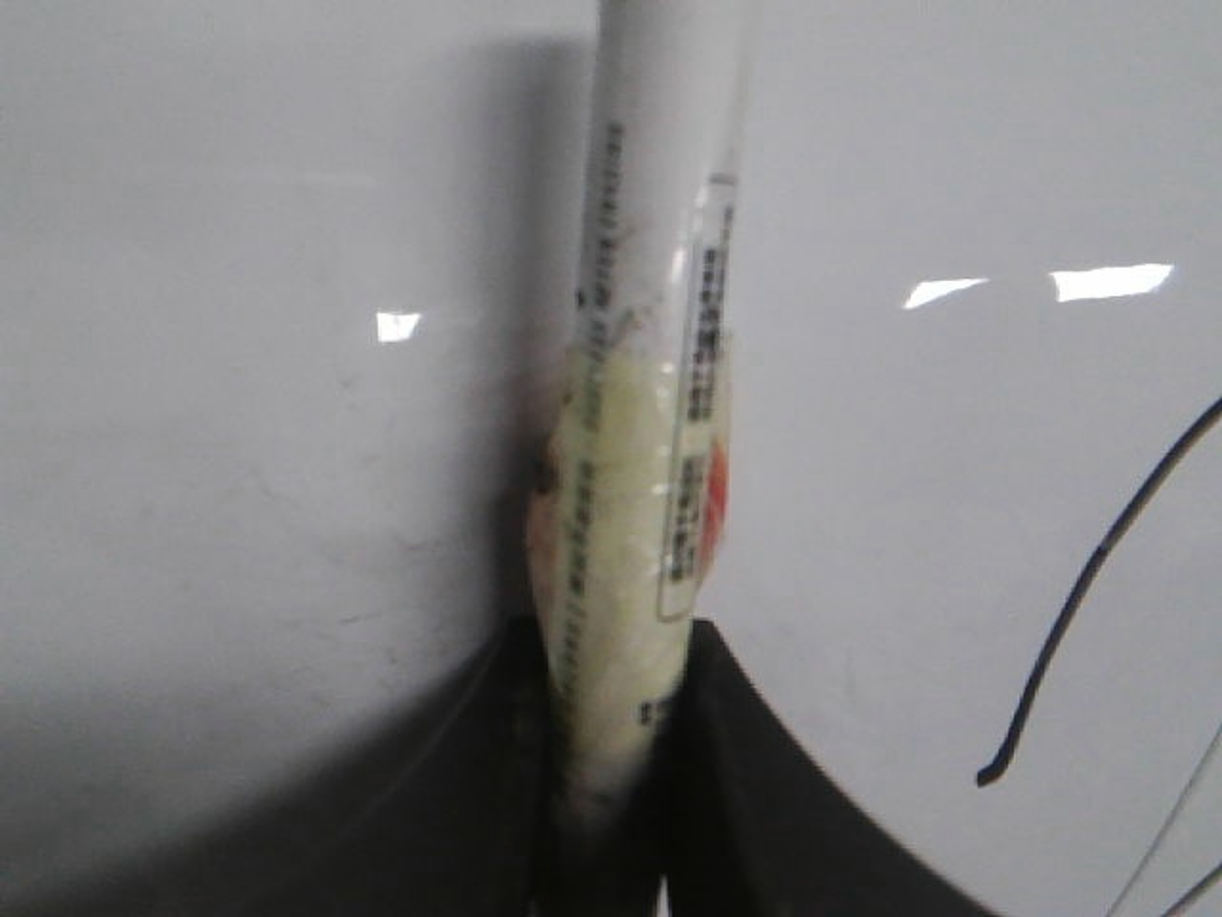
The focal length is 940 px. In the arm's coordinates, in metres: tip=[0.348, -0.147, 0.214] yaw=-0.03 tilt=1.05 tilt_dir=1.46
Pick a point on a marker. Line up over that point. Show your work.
Marker: at (640, 383)
Spot straight below the gripper: (608, 688)
Gap right in the picture ~ -0.006 m, ignoring height (the point only appears right of the landing spot because of the viewpoint)
Gap up in the picture ~ 0.005 m
Picture right, in the arm's axes = (cos(yaw), sin(yaw)) = (cos(-0.03), sin(-0.03)) = (1.000, -0.030)
Picture up, in the arm's axes = (-sin(yaw), cos(yaw)) = (0.030, 1.000)
Move = gap right * picture right + gap up * picture up = -0.006 * (1.000, -0.030) + 0.005 * (0.030, 1.000) = (-0.006, 0.005) m
Goal = tip + move = (0.348, -0.147) + (-0.006, 0.005) = (0.342, -0.142) m
Length of the move = sqrt((-0.006)**2 + 0.005**2) = 0.008 m
Already lined up (within 0.02 m)? 0.008 < 0.02, so yes
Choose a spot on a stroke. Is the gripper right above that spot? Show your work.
Stroke: at (1081, 589)
Spot straight below the gripper: (608, 688)
Gap right in the picture ~ 0.068 m
Gap up in the picture ~ 0.020 m
Picture right, in the arm's axes = (cos(yaw), sin(yaw)) = (cos(-0.03), sin(-0.03)) = (1.000, -0.030)
Picture up, in the arm's axes = (-sin(yaw), cos(yaw)) = (0.030, 1.000)
Move = gap right * picture right + gap up * picture up = 0.068 * (1.000, -0.030) + 0.020 * (0.030, 1.000) = (0.069, 0.018) m
Goal = tip + move = (0.348, -0.147) + (0.069, 0.018) = (0.417, -0.129) m
Length of the move = sqrt(0.069**2 + 0.018**2) = 0.071 m
Lined up (within 0.02 m)? 0.071 >= 0.02, so no
